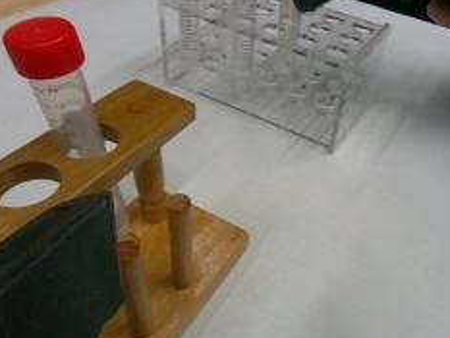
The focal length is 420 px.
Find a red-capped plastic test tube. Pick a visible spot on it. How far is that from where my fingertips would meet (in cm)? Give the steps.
Where the fingertips would meet: pixel (317, 221), depth ~ 11.4 cm
Red-capped plastic test tube: pixel (41, 41), depth ~ 12.2 cm
Forward = object depth - fingertip depth = 12.2 - 11.4 = 0.8 cm
Right of the fingertips ~ -8.0 cm
Down from the fingertips ~ -5.2 cm
Straight-line distance = sqrt(forward**2 + right**2 + down**2) = sqrt(0.8**2 + (-8.0)**2 + (-5.2)**2) = 9.6 cm
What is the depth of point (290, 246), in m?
0.247
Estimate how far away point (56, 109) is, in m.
0.137
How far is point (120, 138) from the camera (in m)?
0.166
